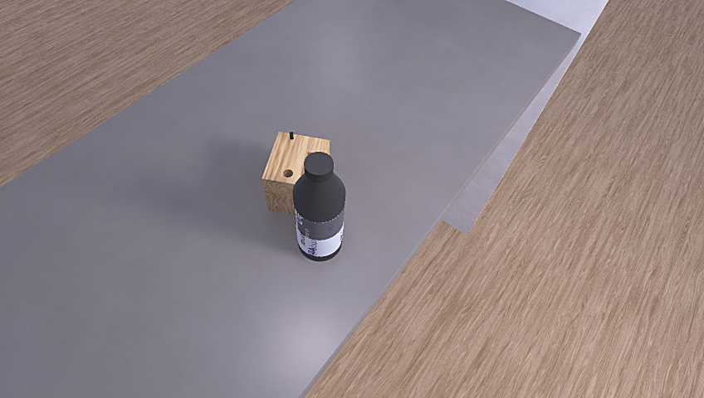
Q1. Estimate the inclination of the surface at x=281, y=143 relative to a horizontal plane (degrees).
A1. 0

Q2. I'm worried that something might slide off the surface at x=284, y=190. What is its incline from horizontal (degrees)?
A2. 90

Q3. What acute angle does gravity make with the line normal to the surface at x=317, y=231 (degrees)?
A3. 90

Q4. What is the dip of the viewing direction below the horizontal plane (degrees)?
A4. 57

